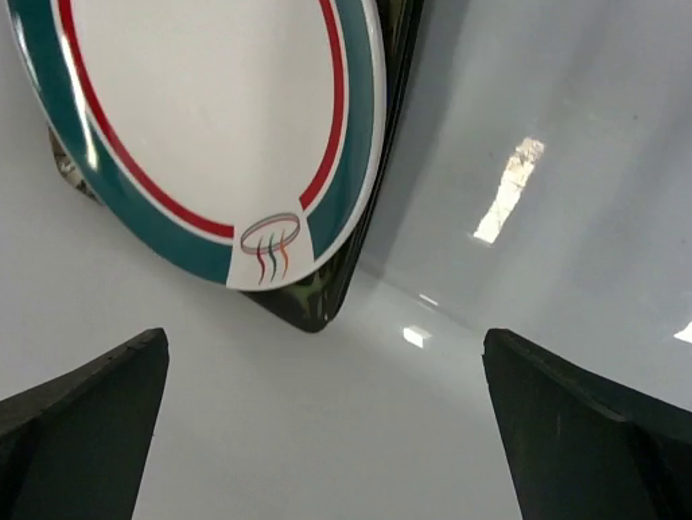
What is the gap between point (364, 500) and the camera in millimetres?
211

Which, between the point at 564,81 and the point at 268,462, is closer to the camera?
the point at 564,81

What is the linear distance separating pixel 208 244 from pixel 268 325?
0.166 ft

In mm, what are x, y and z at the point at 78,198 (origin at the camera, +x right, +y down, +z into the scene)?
(-150, -34, 292)

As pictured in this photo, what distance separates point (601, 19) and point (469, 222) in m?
0.084

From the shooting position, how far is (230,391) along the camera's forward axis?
0.768 feet

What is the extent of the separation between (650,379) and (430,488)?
3.81 inches

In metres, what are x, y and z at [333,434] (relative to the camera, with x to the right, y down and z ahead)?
(-0.006, 0.076, 0.229)

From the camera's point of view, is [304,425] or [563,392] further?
[304,425]

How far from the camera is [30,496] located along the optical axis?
0.265 ft

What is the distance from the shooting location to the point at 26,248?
26.5 centimetres

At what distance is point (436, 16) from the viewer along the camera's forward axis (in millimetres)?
185

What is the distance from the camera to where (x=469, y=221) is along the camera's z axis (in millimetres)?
216

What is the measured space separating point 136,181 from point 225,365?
0.099 m

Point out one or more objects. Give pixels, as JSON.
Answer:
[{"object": "teal-rimmed plate", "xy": [189, 84]}]

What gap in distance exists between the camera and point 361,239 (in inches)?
8.76

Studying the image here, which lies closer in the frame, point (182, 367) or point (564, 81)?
point (564, 81)

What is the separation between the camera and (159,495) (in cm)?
19.6
